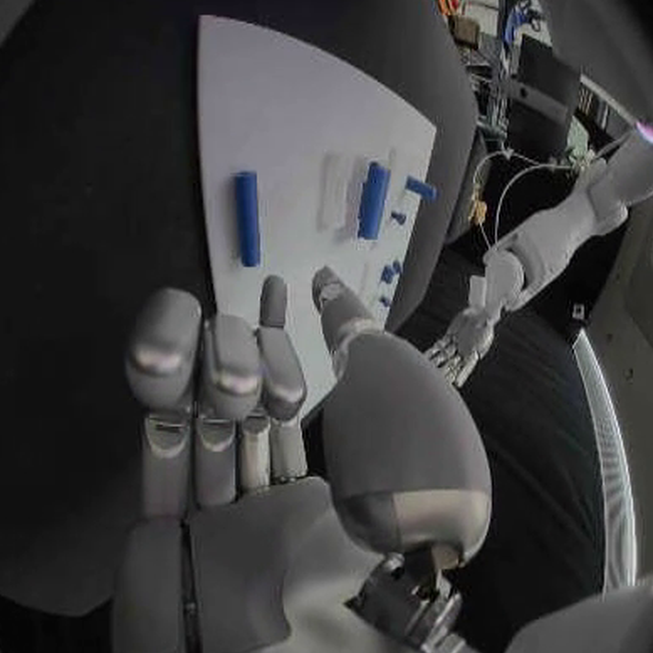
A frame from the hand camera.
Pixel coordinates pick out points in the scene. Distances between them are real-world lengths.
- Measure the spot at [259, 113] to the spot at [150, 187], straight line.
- 3 inches
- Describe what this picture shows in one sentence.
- A grey robot hand reaches over a white board with several blue pieces on it, while another robot arm and some cluttered equipment are visible off to the right.
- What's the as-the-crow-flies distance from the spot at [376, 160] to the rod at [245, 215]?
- 7 inches
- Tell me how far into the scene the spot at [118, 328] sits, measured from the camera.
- 4 inches
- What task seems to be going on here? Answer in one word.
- Manipulation
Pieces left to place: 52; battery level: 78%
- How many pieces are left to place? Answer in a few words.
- 52 pieces
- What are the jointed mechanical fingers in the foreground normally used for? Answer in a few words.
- Grasping and handling objects
